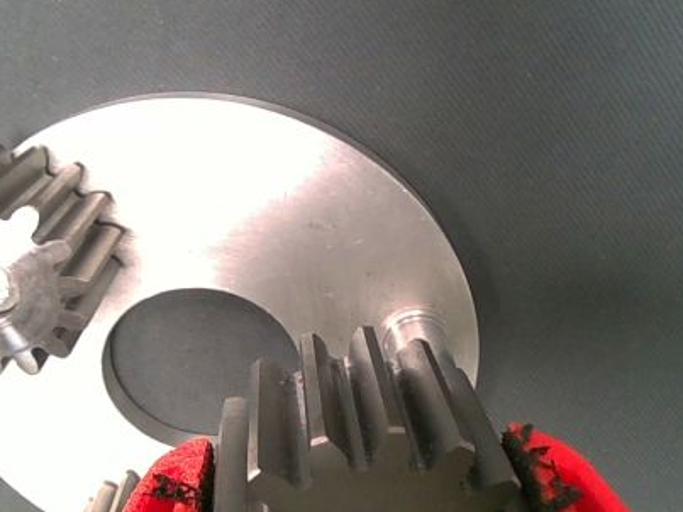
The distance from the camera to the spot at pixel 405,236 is 0.149 meters.
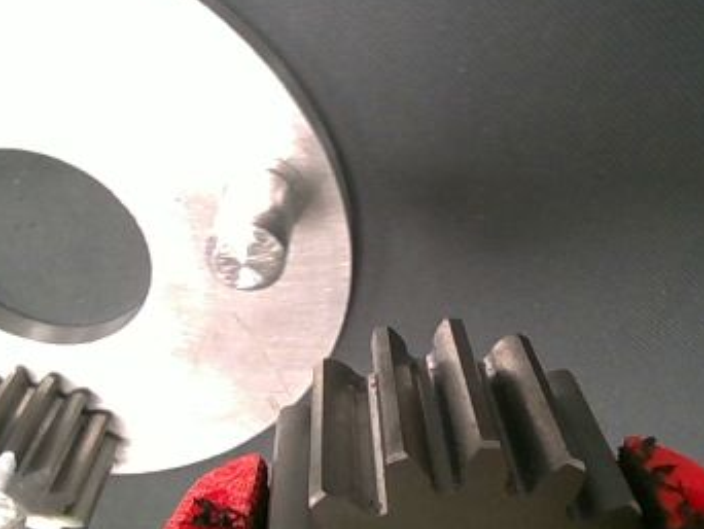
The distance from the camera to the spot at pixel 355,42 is 0.148 meters.
